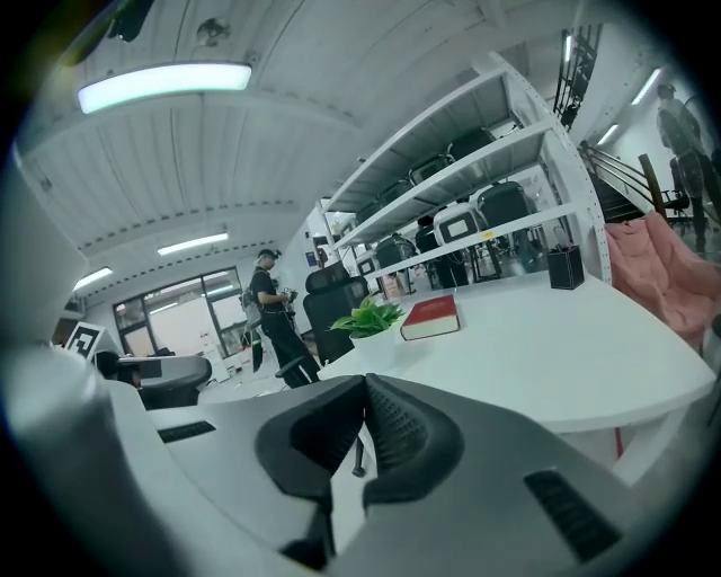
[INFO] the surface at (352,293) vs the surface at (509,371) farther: the surface at (352,293)
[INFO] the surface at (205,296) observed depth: 357.9cm
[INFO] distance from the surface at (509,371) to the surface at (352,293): 99.9cm
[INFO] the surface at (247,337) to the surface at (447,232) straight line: 493.0cm
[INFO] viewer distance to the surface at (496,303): 52.1cm
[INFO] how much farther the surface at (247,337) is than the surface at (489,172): 295.9cm
